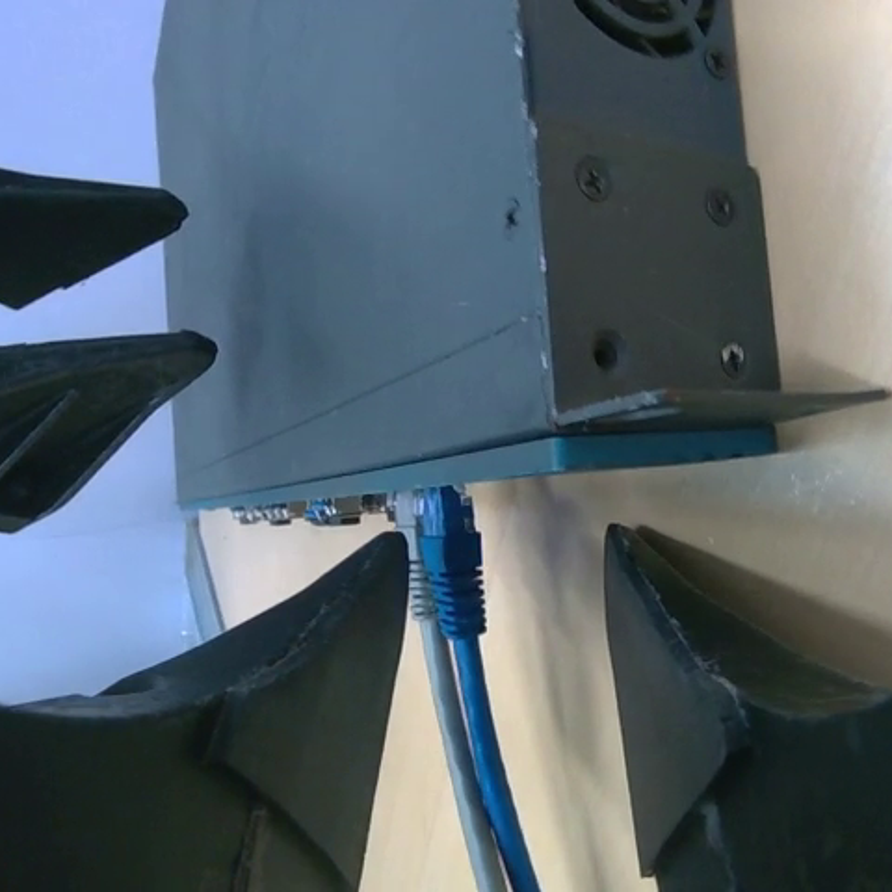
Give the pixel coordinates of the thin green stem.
Not found.
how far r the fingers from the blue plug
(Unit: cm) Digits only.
1.2
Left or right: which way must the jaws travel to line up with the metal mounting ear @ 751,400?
right
